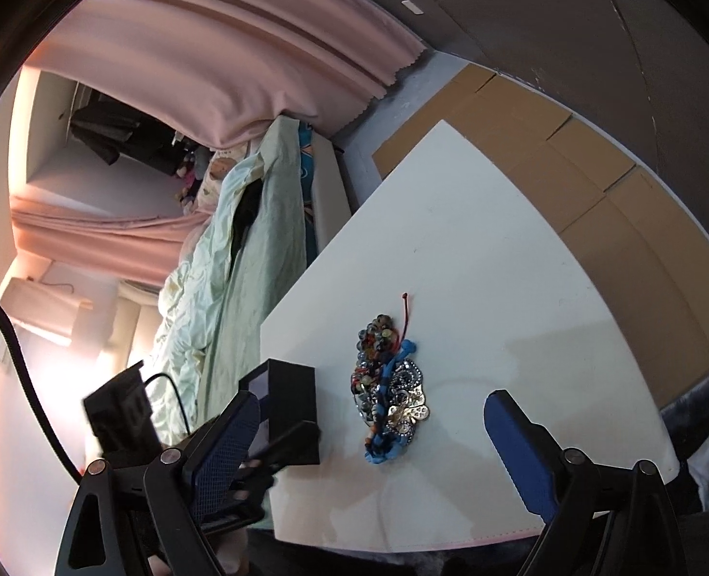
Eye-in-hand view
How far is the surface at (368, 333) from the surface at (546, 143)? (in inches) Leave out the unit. 30.0
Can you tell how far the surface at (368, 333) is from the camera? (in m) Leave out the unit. 0.263
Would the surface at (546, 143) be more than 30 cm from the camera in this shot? Yes
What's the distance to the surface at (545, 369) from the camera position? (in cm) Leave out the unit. 13.8
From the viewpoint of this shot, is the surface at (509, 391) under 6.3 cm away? No
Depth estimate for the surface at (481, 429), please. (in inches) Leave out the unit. 6.3
